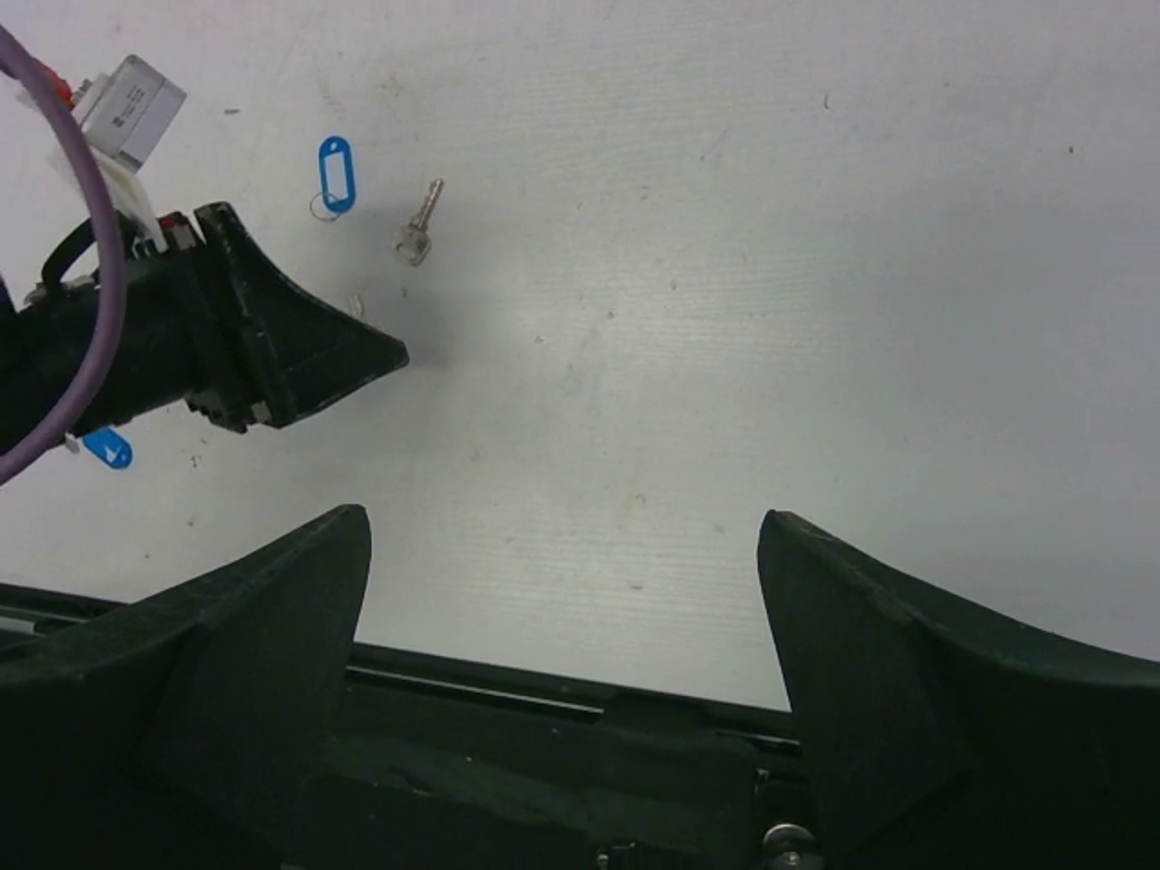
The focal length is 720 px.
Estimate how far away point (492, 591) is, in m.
0.422
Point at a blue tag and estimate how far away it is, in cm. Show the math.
Pixel: (336, 162)
Opposite edges: (333, 136), (340, 212)
Apparent size = √((340 - 333)² + (212 - 136)²) = 76 px
Real size ≈ 4.9 cm
Depth = focal length · real size / apparent size = 720 · 4.9 / 76 = 46.4 cm
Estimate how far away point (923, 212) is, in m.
0.343
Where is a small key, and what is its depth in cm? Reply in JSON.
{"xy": [412, 243], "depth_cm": 43.2}
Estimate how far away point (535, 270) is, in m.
0.407
